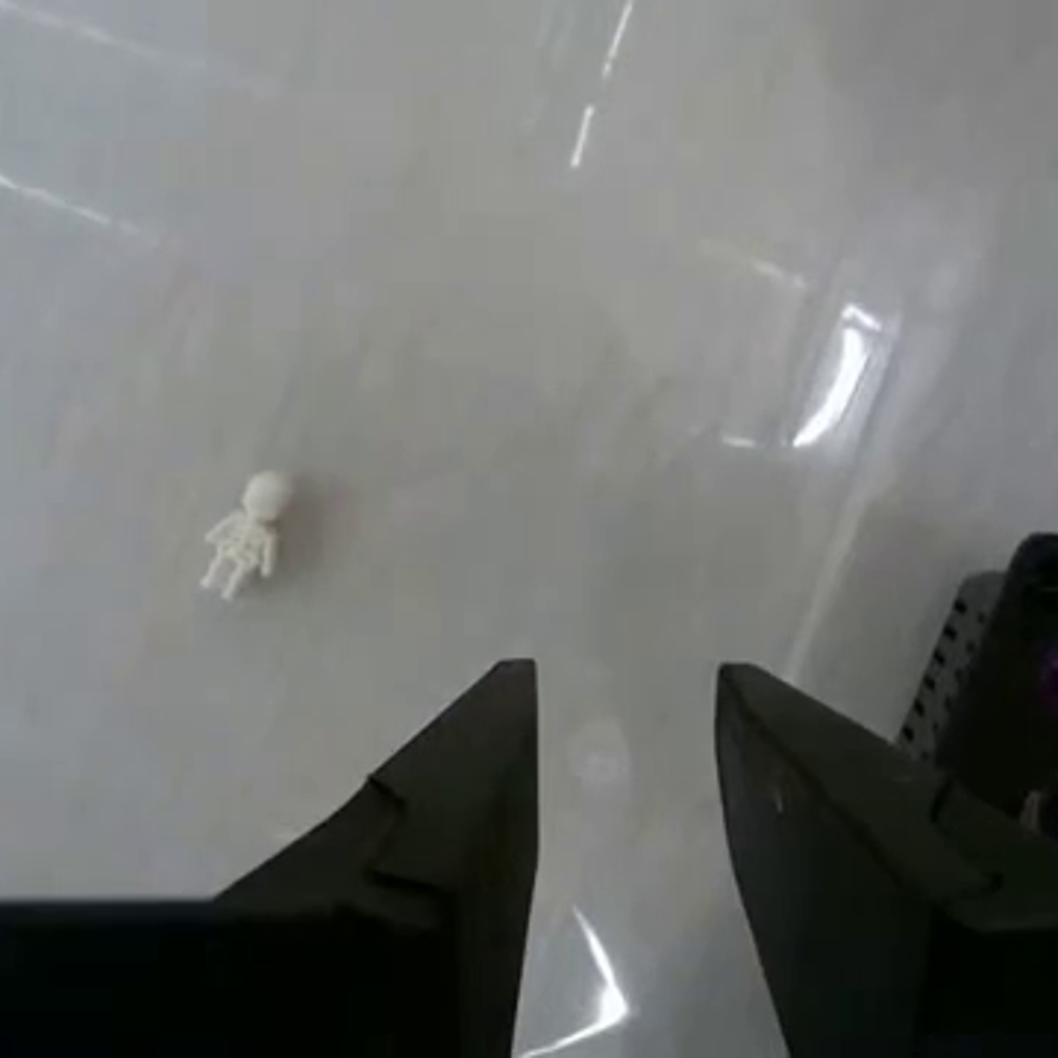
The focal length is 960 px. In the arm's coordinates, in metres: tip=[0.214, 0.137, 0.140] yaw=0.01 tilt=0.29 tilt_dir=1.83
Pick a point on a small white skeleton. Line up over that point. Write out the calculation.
Small white skeleton: at (245, 539)
Where the gripper would land: (625, 571)
Offset right in the image ≈ -0.099 m
Offset up in the image ≈ 0.009 m
Image right, in the arm's axes = (cos(yaw), sin(yaw)) = (cos(0.01), sin(0.01)) = (1.000, 0.010)
Image up, in the arm's axes = (-sin(yaw), cos(yaw)) = (-0.010, 1.000)
Move = offset right · image right + offset up · image up = -0.099 · (1.000, 0.010) + 0.009 · (-0.010, 1.000) = (-0.099, 0.008) m
Goal = tip + move = (0.214, 0.137) + (-0.099, 0.008) = (0.115, 0.145) m
Distance to move = √((-0.099)² + 0.008²) = 0.099 m
Lined up before the move (within 0.02 m)? 0.099 ≥ 0.02, so no
